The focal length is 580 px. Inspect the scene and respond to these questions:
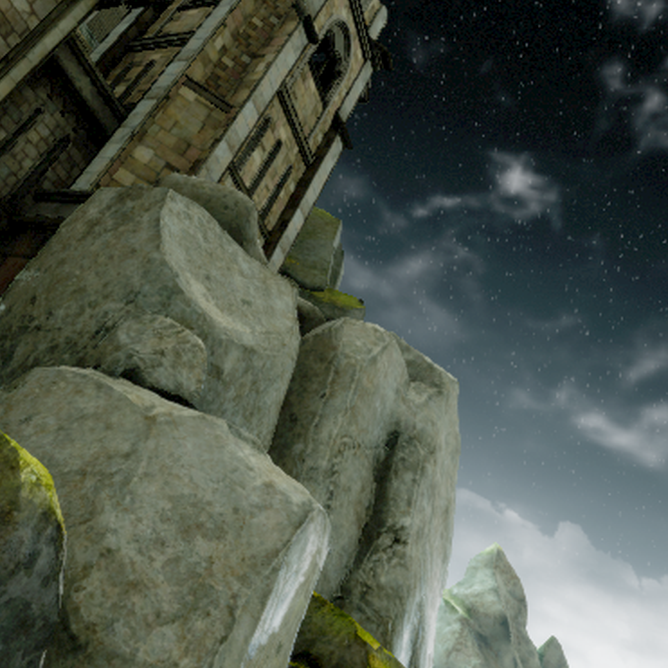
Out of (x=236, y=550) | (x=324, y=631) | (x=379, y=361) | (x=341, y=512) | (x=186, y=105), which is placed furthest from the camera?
(x=186, y=105)

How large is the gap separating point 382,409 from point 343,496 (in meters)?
2.51

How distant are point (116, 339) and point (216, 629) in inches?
168

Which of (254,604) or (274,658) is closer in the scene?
(254,604)

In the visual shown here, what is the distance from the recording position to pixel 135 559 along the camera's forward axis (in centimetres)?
548

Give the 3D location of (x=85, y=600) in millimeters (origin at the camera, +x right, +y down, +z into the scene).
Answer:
(-2265, 2396, 5086)

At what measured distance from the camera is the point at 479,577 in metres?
61.2

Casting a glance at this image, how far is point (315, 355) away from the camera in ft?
43.0

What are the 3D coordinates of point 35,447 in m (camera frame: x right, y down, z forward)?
(-3.40, 1.27, 6.25)

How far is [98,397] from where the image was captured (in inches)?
270

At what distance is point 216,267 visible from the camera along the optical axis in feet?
35.4

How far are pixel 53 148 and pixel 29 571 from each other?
46.1 ft

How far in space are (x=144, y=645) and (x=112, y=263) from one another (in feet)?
20.1

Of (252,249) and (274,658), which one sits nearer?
(274,658)

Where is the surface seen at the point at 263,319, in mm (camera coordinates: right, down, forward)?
(-1400, -302, 10949)

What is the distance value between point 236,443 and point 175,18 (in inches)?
668

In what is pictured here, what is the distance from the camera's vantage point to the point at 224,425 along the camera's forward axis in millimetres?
7239

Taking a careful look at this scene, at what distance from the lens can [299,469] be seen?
38.7ft

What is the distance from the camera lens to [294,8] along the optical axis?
57.9 ft

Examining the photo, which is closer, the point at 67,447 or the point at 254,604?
the point at 254,604

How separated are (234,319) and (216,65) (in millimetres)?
9686

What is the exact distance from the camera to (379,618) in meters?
12.3

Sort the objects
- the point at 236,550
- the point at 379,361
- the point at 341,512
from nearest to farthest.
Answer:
1. the point at 236,550
2. the point at 341,512
3. the point at 379,361
